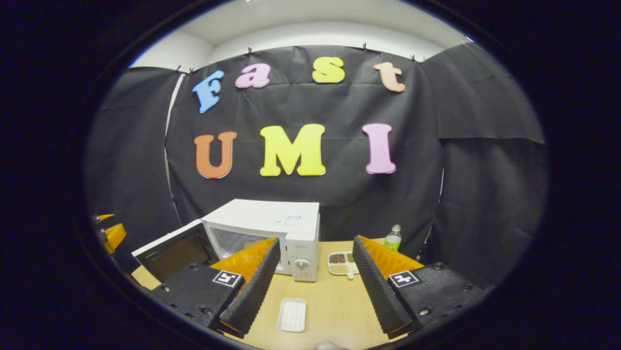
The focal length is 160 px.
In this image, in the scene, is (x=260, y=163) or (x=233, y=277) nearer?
(x=233, y=277)

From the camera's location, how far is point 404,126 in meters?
0.69

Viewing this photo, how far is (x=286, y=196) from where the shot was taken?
83.8cm

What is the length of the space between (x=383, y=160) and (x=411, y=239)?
0.64m

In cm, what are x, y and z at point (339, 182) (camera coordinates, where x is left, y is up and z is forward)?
(-14.4, -1.8, 79.7)

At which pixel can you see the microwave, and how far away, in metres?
[271,228], 0.443 metres

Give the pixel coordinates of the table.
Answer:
(335, 311)

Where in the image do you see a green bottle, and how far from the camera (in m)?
(393, 237), 0.473 m

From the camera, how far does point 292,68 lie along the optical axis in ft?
2.34

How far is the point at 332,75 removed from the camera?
0.70m

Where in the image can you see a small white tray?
(292, 314)

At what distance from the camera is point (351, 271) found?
0.50m

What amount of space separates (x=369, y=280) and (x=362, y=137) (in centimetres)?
78.5

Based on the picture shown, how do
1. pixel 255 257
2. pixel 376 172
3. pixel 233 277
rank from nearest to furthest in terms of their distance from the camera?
pixel 233 277 → pixel 255 257 → pixel 376 172

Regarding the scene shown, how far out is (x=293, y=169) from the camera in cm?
82.5

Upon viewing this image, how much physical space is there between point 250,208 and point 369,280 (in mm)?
619

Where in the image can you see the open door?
(169, 250)

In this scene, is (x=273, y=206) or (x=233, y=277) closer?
(x=233, y=277)

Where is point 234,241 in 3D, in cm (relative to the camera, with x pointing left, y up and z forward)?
(35.4, -32.1, 58.8)

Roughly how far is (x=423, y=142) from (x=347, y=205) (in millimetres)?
607

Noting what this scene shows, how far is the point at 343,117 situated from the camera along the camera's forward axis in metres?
0.76

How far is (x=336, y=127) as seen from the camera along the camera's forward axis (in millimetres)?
773
